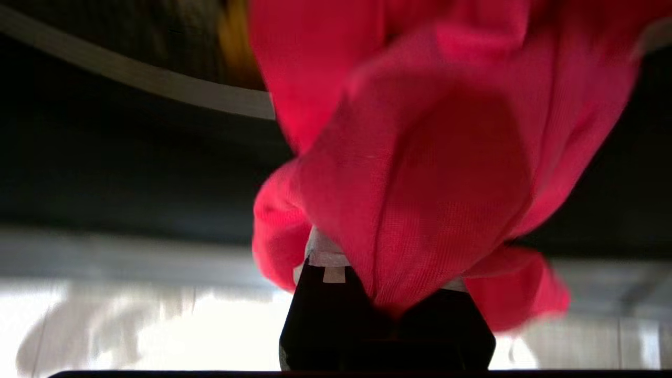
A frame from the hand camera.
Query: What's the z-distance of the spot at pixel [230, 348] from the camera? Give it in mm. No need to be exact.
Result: 560 mm
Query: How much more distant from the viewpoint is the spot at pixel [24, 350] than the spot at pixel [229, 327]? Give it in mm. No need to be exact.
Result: 90 mm
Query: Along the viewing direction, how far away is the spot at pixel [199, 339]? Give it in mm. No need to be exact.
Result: 576 mm
